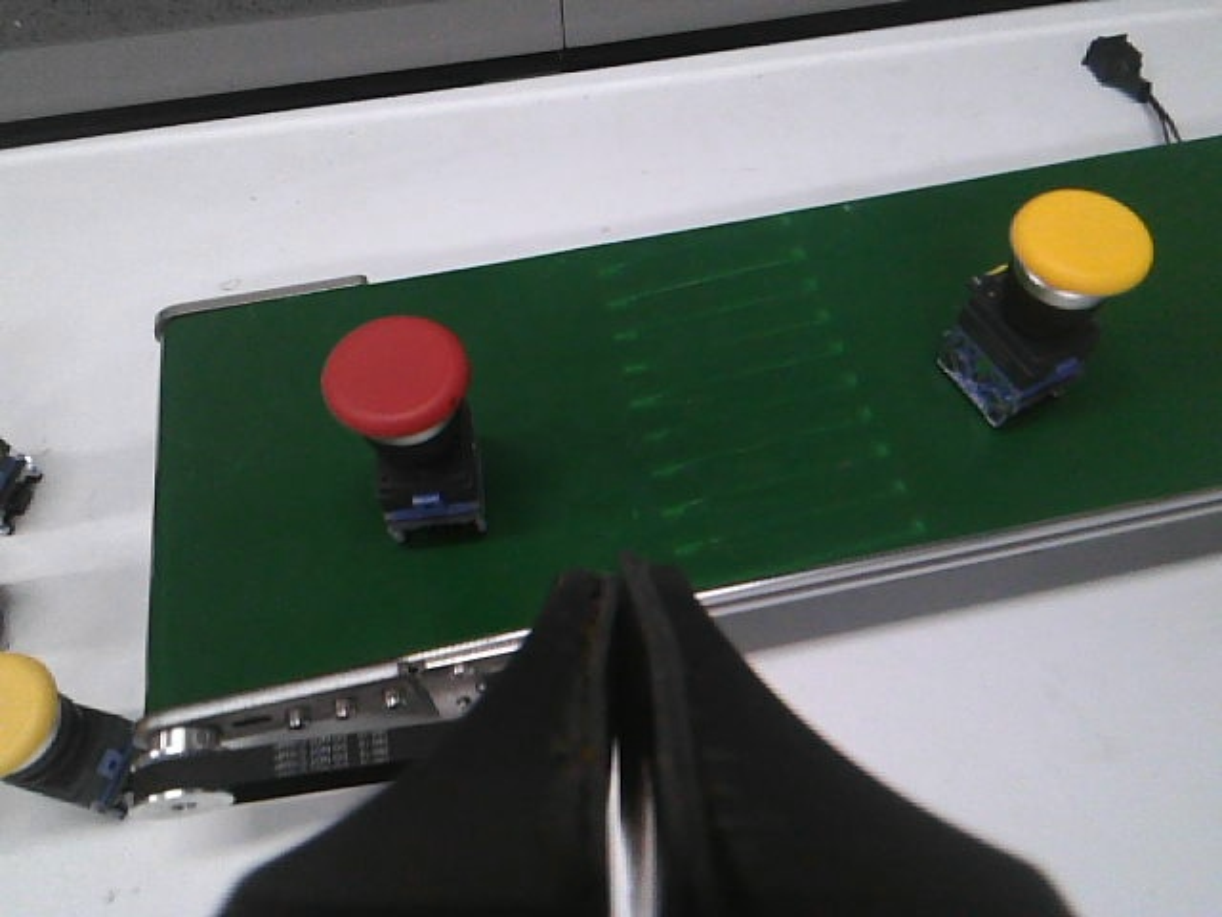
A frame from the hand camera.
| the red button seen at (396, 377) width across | 1.5 inches |
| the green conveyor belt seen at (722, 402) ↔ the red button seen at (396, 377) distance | 4.9 inches |
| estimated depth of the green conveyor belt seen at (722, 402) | 12.9 inches |
